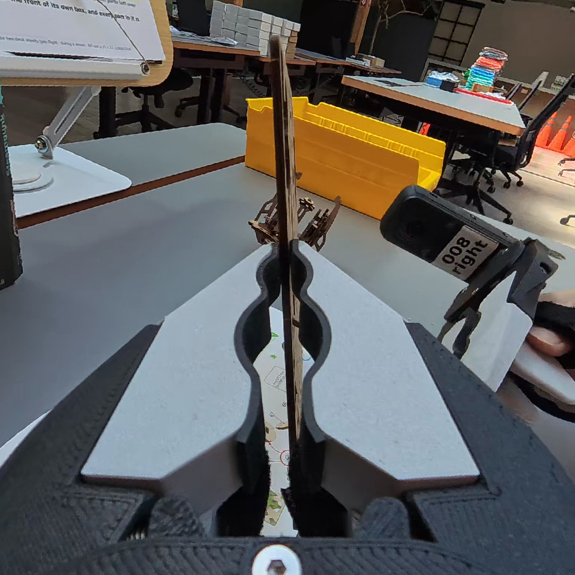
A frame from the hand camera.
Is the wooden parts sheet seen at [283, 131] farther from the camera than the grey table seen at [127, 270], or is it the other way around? grey table
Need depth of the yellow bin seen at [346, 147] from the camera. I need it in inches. 23.0
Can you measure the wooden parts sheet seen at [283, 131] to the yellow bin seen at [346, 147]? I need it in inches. 19.4
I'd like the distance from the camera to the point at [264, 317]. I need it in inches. 4.2
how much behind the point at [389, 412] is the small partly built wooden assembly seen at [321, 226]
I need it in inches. 13.3
